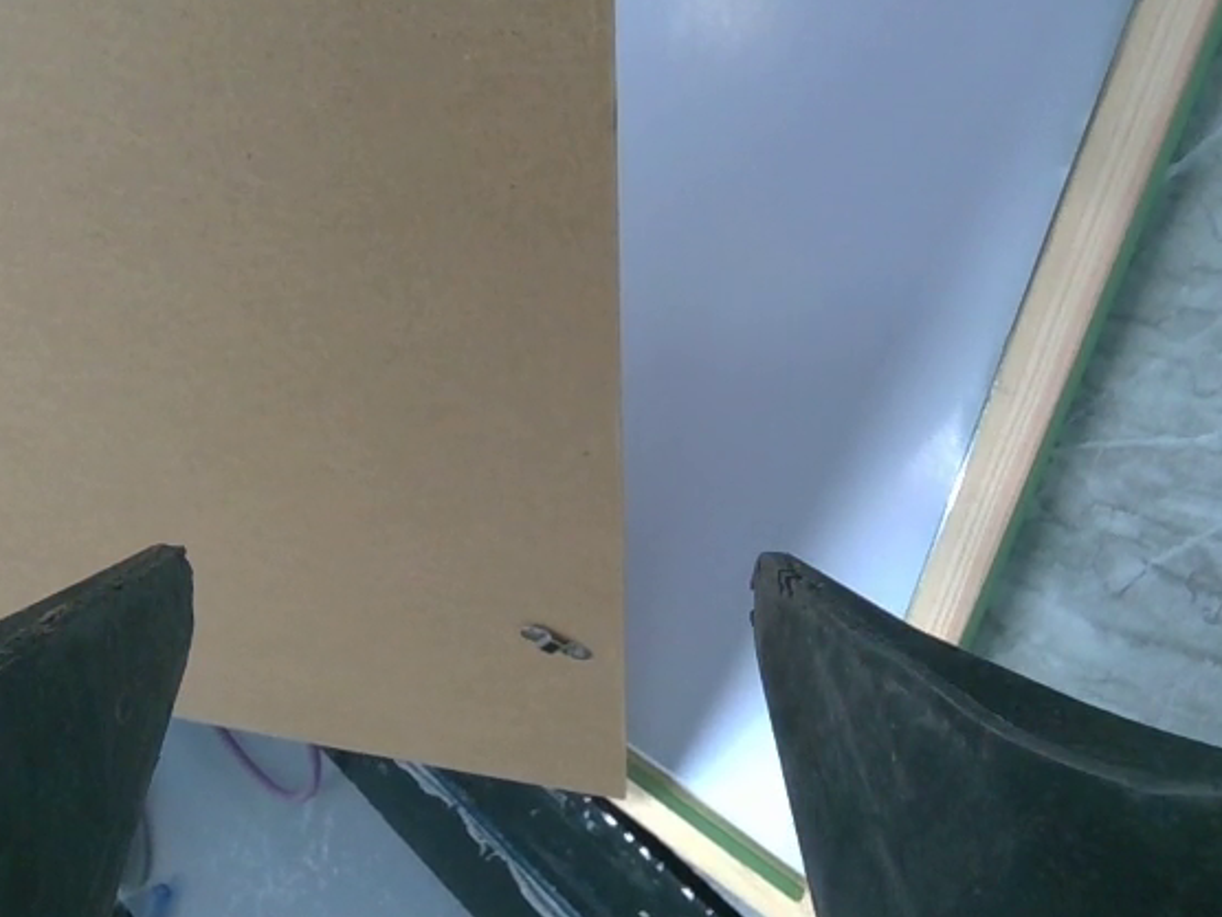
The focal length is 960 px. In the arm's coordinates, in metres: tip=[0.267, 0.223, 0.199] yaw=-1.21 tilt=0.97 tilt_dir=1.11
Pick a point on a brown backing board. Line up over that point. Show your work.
Brown backing board: pixel (128, 203)
Where the gripper would land: (939, 411)
Error right in the image ≈ -0.102 m
Error up in the image ≈ 0.057 m
Image right, in the arm's axes = (cos(yaw), sin(yaw)) = (cos(-1.21), sin(-1.21)) = (0.353, -0.936)
Image up, in the arm's axes = (-sin(yaw), cos(yaw)) = (0.936, 0.353)
Move = error right × image right + error up × image up = -0.102 × (0.353, -0.936) + 0.057 × (0.936, 0.353) = (0.017, 0.116) m
New position = tip + move = (0.267, 0.223) + (0.017, 0.116) = (0.284, 0.339) m
Length of the move = √(0.017² + 0.116²) = 0.117 m
Lined up before moving (within 0.02 m)? 0.117 ≥ 0.02, so no
